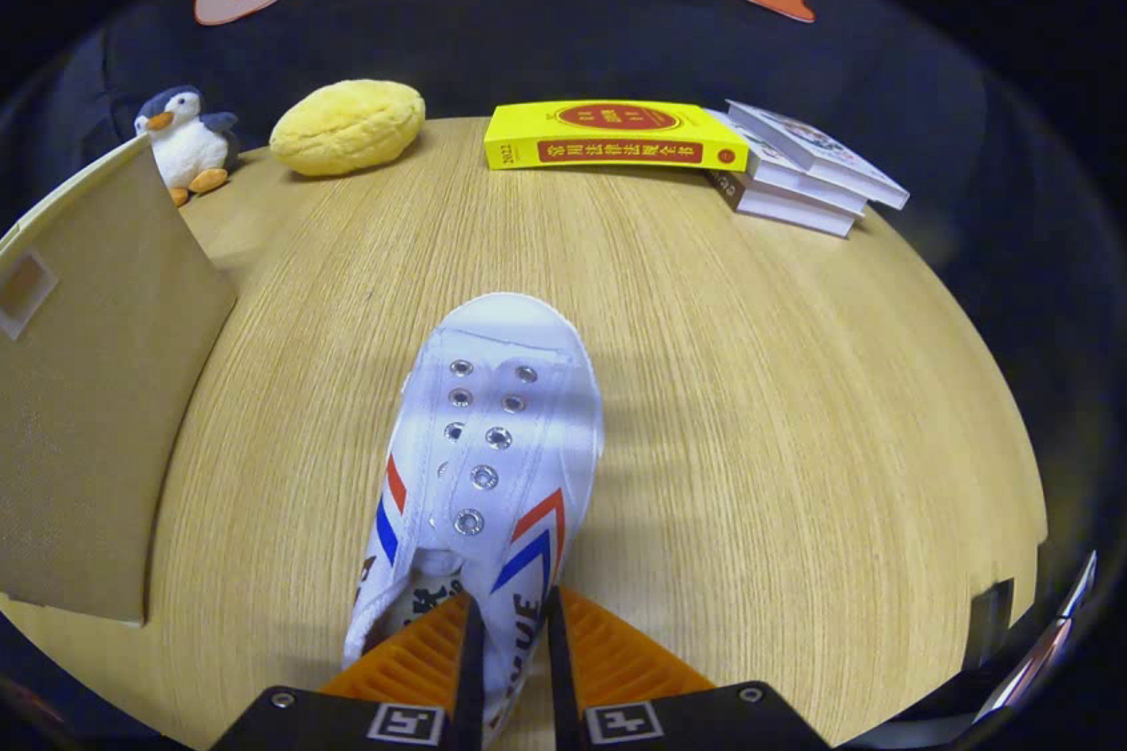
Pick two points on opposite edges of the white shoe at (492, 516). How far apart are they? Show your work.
True size ≈ 6.7 cm
Edge pixels: (380, 487), (573, 538)
Size in the image = √((573 - 380)² + (538 - 487)²) = 200 px
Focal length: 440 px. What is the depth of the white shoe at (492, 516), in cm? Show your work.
Depth = focal length · true size / size in the image = 440 · 6.7 / 200 = 14.7 cm
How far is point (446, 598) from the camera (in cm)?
13.4
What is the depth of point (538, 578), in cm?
13.1
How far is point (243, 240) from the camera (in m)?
0.315
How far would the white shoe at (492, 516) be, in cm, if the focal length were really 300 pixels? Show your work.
Depth = focal length · true size / size in the image = 300 · 6.7 / 200 = 10.1 cm
